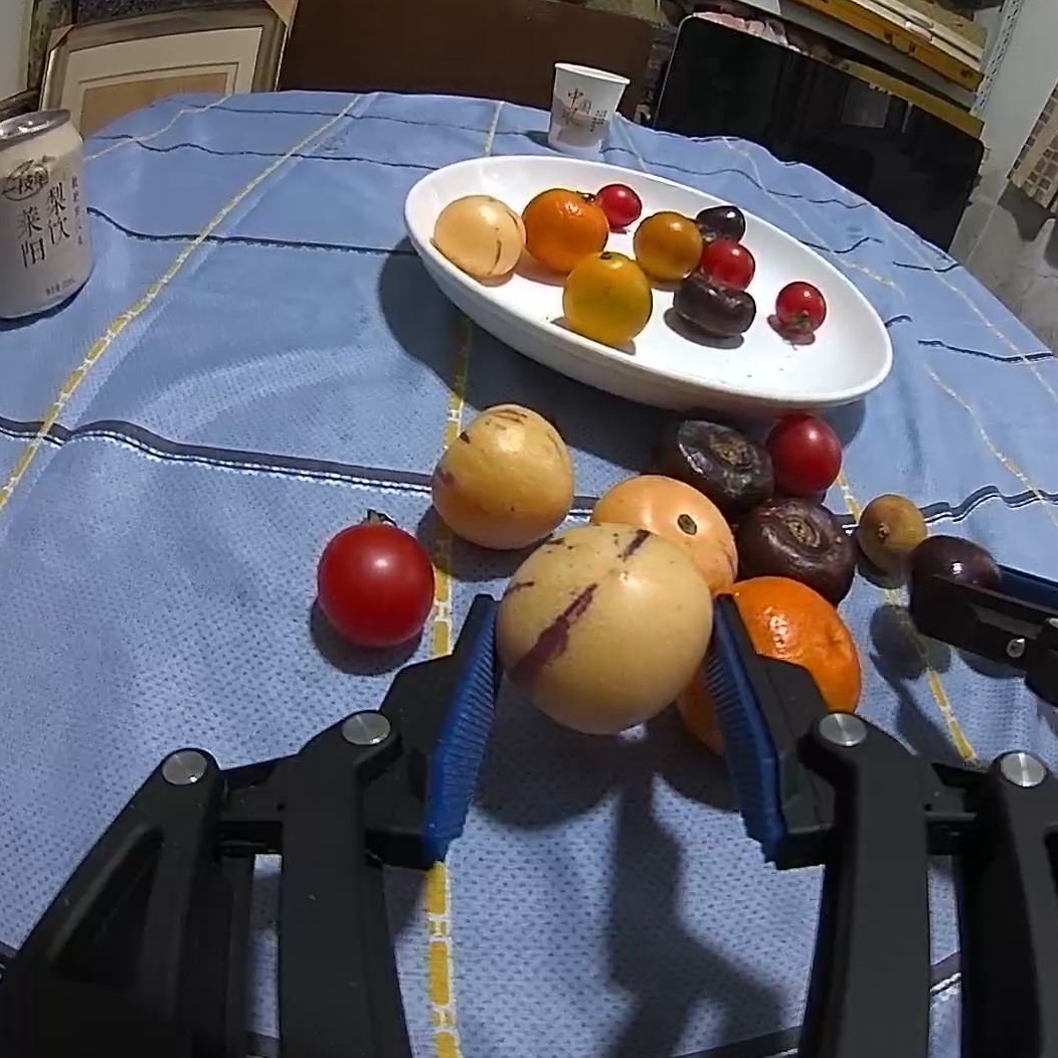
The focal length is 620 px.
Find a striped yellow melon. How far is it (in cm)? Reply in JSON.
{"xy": [603, 629], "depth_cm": 9.9}
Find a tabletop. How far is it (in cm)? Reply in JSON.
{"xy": [109, 503], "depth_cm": 14.6}
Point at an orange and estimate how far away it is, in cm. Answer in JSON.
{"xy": [798, 639], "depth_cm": 13.4}
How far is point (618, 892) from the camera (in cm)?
11.1
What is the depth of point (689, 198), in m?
0.40
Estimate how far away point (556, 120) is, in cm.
53.4
